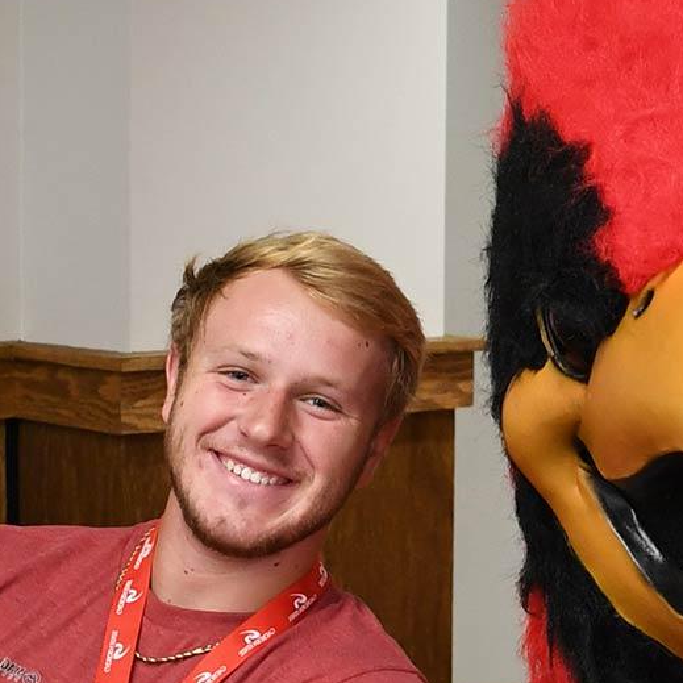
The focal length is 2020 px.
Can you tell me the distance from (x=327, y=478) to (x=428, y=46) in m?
1.55

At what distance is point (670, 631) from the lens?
132 cm

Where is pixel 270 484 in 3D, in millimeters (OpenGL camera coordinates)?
(-55, -111, -1571)

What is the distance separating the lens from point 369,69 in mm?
2949

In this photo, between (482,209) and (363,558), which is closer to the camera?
(363,558)

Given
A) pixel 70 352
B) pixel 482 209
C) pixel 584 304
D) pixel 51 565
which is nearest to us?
pixel 584 304

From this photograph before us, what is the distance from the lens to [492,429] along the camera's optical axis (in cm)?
437

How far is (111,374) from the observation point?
2.74 metres

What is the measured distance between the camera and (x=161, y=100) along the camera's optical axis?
272cm

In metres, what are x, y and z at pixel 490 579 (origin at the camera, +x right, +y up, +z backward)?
(0.33, -0.52, -4.42)

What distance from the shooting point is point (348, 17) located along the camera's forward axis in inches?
115

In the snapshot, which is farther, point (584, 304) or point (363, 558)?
point (363, 558)

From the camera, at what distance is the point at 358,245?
2.93 meters

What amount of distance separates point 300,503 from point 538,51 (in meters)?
0.39

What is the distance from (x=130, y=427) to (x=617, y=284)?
1452 millimetres

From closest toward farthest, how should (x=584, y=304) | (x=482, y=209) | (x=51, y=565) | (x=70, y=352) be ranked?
(x=584, y=304) → (x=51, y=565) → (x=70, y=352) → (x=482, y=209)

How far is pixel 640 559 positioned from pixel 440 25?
1.81m

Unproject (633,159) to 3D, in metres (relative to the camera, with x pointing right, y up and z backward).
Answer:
(0.20, 0.12, -1.37)

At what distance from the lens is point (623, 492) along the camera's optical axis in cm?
135

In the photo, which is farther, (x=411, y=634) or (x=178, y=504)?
(x=411, y=634)

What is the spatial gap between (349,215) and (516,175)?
1.48 m

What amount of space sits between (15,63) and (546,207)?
5.33 ft

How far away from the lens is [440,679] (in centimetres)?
308
